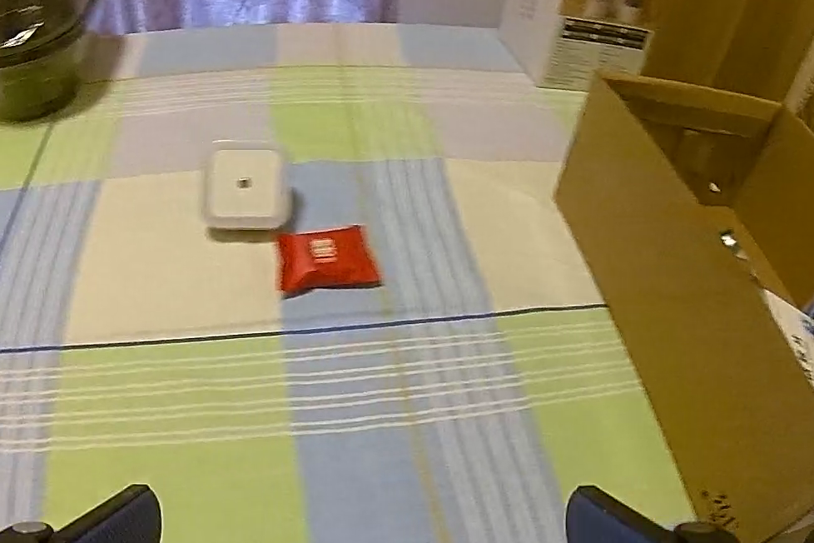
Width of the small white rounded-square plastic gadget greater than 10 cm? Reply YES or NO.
NO
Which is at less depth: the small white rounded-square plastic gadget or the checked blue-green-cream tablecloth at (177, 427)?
the checked blue-green-cream tablecloth
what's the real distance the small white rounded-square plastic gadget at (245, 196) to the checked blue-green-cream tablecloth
17.3 cm
